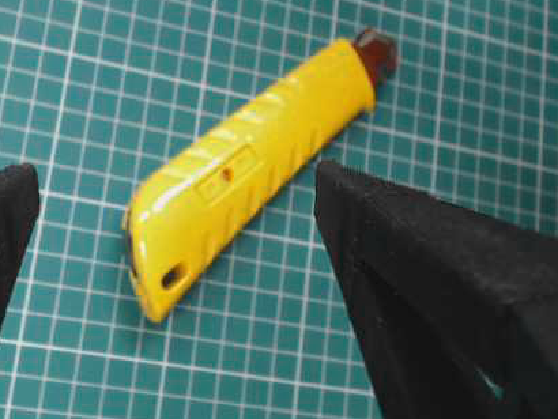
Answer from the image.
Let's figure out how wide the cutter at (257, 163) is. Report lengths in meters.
It measures about 0.031 meters.
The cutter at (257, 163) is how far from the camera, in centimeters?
Estimated at 29.6 centimeters.
